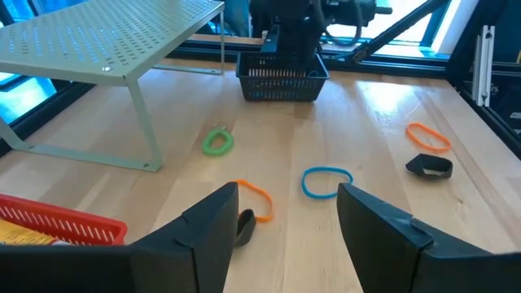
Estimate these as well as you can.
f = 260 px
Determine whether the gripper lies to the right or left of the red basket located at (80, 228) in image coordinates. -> right
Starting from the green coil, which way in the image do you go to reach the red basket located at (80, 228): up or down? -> down
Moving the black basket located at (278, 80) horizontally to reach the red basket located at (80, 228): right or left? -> left
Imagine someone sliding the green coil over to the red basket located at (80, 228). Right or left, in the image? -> left
